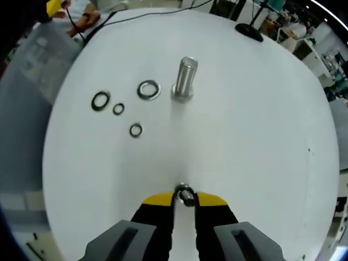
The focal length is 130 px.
the point at (87, 110) depth: 164 millimeters.
depth at the point at (192, 230): 128 millimeters.
larger camera distance the point at (259, 86) or the point at (80, 163): The point at (259, 86).
